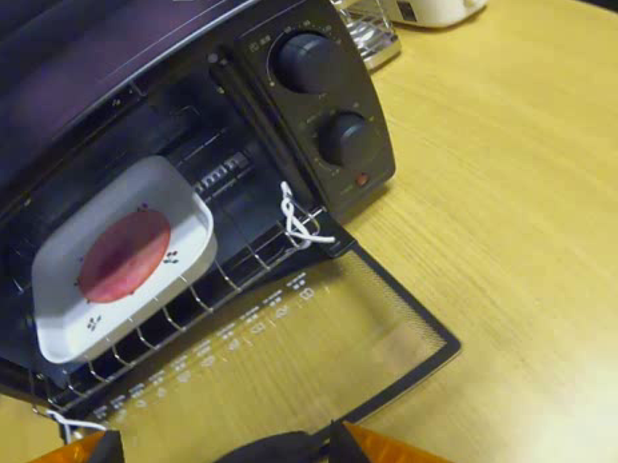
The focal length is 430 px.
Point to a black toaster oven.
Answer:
(106, 151)

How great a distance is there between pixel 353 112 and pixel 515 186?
6.25 inches

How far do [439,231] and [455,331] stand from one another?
9.1 cm

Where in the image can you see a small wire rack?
(366, 24)

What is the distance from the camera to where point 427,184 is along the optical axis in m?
0.344

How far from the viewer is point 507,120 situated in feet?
1.227

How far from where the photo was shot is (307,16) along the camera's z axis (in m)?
0.198

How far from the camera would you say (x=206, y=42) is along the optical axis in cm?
17.7

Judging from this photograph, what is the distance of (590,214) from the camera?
0.274 m

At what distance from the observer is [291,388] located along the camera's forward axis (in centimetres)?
24.8

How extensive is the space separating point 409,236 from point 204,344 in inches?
6.79

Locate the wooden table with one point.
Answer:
(599,204)

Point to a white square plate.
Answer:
(120, 260)

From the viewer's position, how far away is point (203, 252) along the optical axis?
0.881 feet

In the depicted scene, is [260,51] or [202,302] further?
[202,302]

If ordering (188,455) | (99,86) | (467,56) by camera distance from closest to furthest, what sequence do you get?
1. (99,86)
2. (188,455)
3. (467,56)

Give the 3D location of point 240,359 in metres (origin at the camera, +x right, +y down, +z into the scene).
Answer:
(-0.043, 0.098, 0.273)

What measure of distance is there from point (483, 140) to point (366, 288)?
199mm

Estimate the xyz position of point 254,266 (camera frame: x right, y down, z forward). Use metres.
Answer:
(-0.035, 0.026, 0.277)

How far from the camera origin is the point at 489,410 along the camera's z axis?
0.671 feet

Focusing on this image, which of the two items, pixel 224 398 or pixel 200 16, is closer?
pixel 200 16
